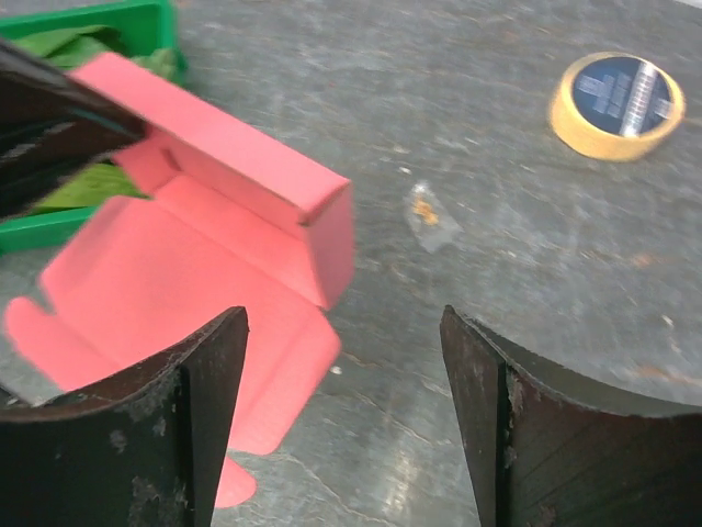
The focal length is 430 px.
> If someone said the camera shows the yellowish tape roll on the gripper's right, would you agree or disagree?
Agree.
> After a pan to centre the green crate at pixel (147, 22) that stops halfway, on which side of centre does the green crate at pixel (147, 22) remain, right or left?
Left.
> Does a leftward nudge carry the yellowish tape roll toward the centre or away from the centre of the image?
Toward the centre.
